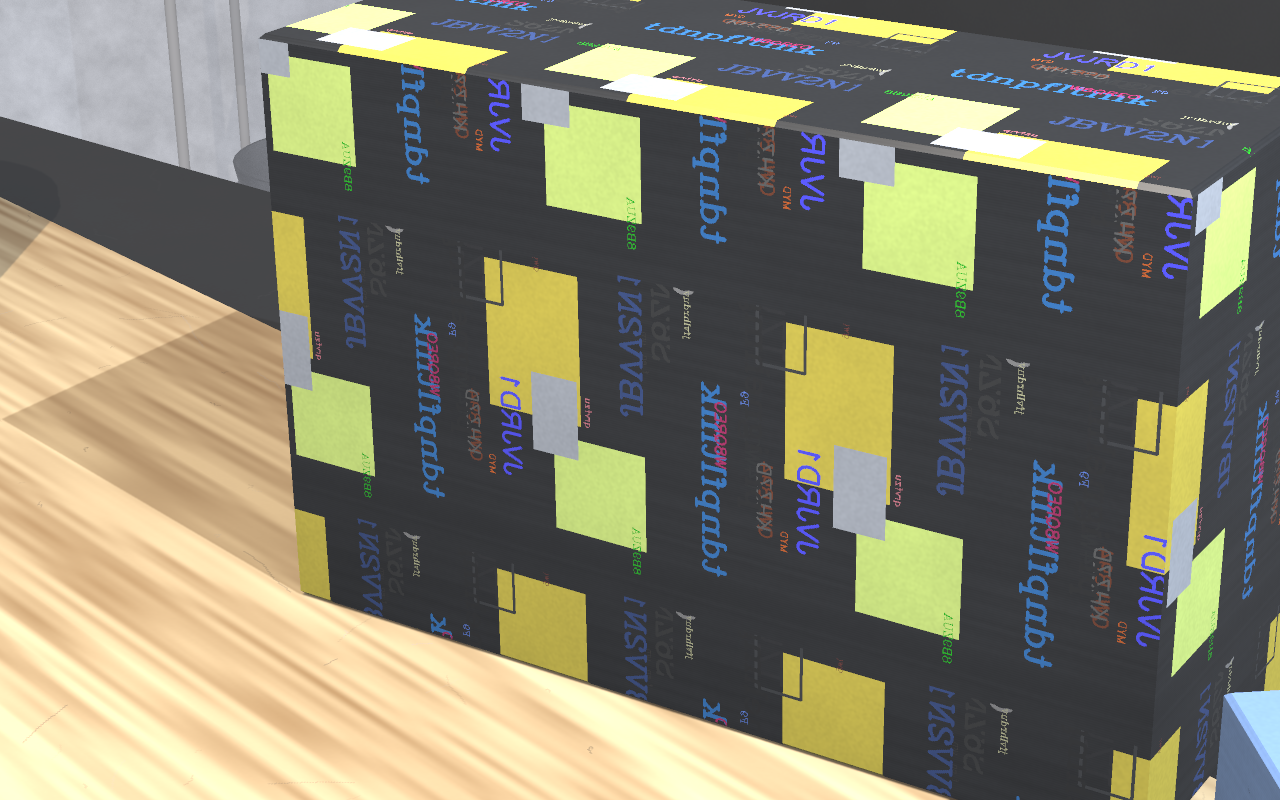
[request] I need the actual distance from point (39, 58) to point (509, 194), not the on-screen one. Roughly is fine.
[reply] Approx. 269 cm
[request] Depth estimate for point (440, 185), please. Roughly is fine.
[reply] Approx. 40 cm
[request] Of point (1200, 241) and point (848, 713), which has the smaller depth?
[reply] Point (1200, 241)
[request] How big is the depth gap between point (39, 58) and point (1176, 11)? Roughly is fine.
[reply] Approx. 220 cm
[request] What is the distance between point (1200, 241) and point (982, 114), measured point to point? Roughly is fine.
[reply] Approx. 4 cm
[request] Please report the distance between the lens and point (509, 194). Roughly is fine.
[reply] Approx. 39 cm
